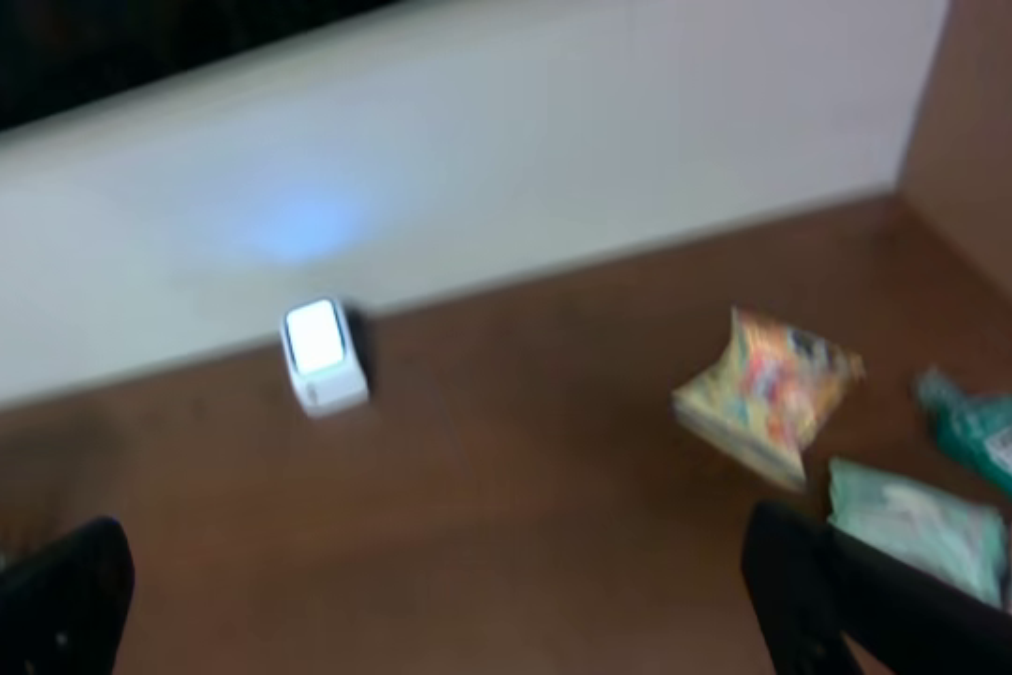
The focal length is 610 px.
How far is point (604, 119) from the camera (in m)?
0.72
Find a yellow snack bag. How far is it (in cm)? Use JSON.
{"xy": [758, 402], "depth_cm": 60.1}
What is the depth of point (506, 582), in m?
0.60
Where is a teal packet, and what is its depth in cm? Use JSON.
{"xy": [979, 422], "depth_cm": 55.0}
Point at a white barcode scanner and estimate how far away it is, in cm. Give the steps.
Location: (328, 381)
Edge pixels: (304, 306), (338, 409)
Size in pixels = √((338 − 304)² + (409 − 306)²) = 108 px
Physical size ≈ 14.5 cm
Distance from the camera = focal length × physical size / size in pixels = 610 × 14.5 / 108 = 81.9 cm
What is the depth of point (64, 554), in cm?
7.9
